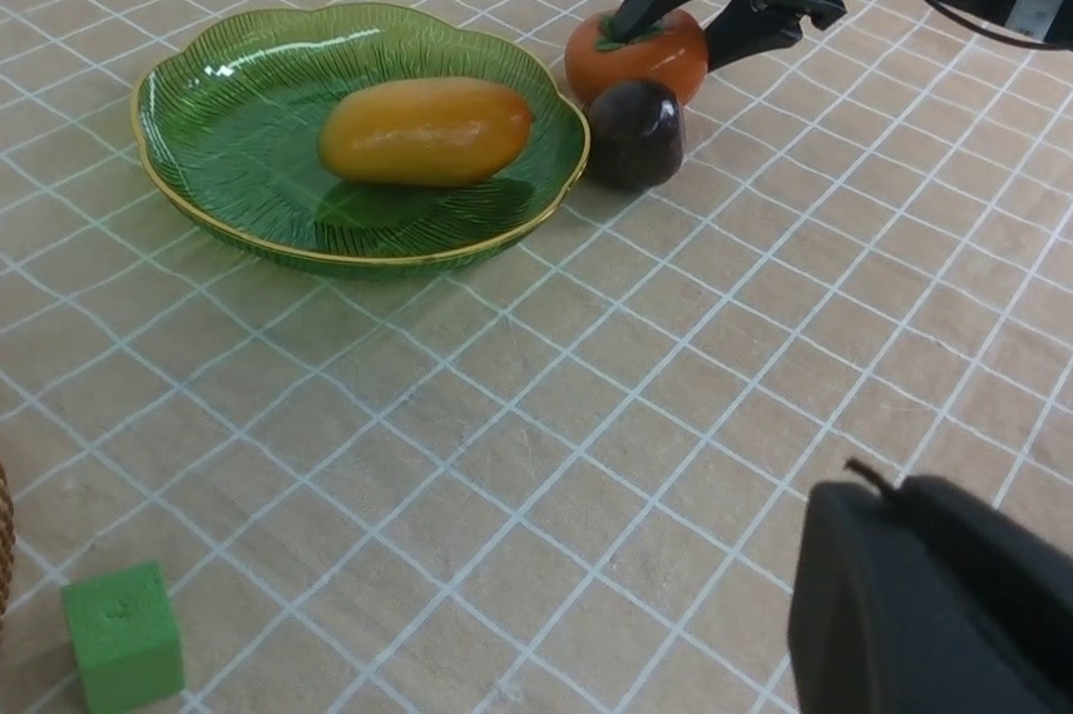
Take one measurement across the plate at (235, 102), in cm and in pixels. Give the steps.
Real size ≈ 24.5 cm
Edge pixels: (141, 157), (585, 123)
Size in the image = √((585 − 141)² + (157 − 123)²) = 445 px
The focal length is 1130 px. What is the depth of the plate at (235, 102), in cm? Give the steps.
Depth = focal length × real size ÷ size in the image = 1130 × 24.5 ÷ 445 = 62.2 cm
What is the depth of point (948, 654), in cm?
8.6
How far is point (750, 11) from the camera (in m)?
0.687
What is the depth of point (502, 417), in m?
0.534
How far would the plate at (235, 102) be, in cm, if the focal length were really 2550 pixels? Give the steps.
Depth = focal length × real size ÷ size in the image = 2550 × 24.5 ÷ 445 = 140.4 cm
